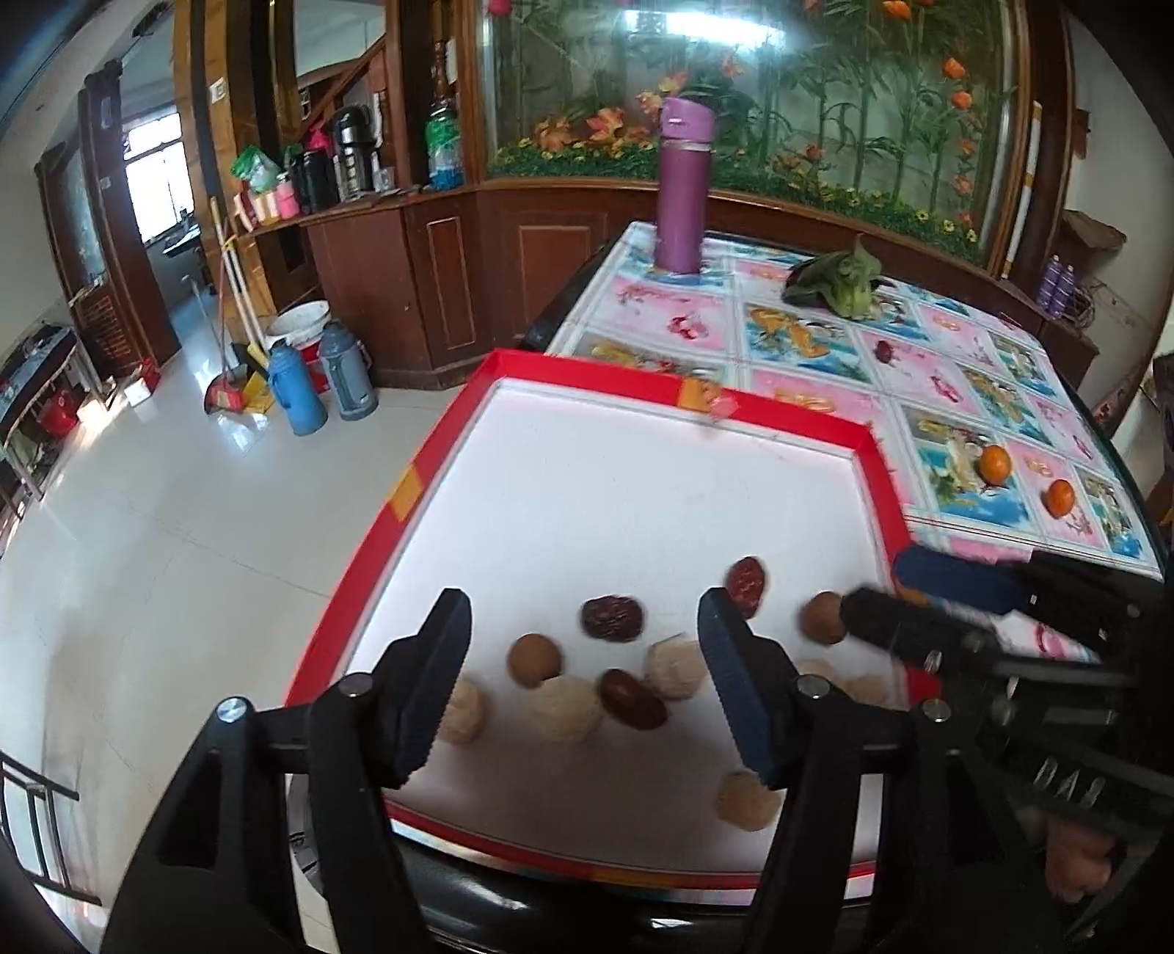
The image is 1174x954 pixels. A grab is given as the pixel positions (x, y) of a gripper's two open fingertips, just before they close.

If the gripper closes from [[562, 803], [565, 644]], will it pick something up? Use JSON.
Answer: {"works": false, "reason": "blocked"}

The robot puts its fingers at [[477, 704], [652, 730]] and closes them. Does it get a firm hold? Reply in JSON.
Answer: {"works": true}

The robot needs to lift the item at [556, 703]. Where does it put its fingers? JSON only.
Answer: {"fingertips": [[502, 716], [627, 722]]}

